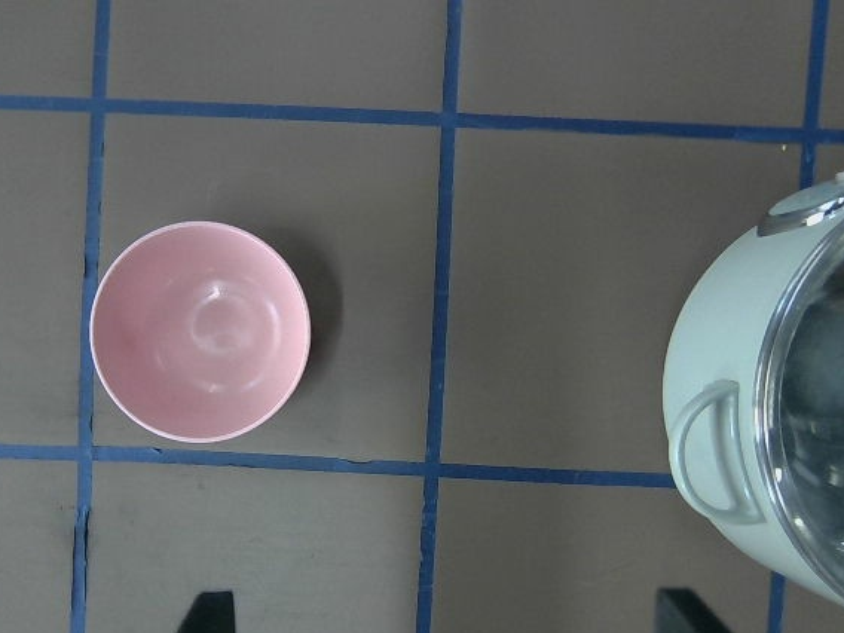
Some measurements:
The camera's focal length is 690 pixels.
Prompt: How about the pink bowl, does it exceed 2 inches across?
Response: Yep

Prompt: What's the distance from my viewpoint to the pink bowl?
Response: 18.4 inches

